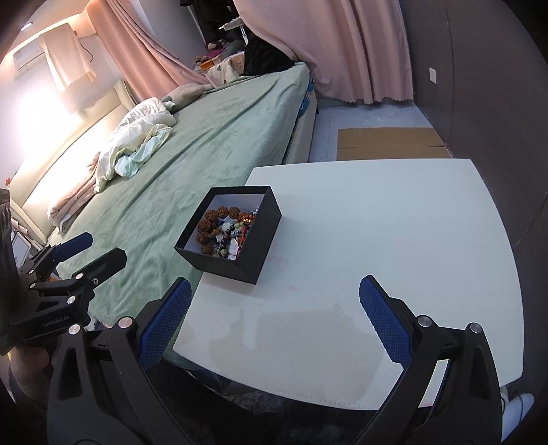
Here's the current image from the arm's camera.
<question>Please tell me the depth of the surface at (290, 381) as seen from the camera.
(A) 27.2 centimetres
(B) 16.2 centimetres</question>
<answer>B</answer>
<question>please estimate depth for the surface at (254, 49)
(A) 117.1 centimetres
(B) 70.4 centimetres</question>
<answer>A</answer>
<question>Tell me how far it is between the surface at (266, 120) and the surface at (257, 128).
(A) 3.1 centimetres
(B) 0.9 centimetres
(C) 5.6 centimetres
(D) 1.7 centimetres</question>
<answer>C</answer>
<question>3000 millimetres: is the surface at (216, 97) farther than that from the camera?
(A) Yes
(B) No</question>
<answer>B</answer>
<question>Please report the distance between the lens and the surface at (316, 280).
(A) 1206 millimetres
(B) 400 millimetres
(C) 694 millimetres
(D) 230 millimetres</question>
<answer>D</answer>
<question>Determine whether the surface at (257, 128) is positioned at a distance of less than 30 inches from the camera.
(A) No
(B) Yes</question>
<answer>B</answer>
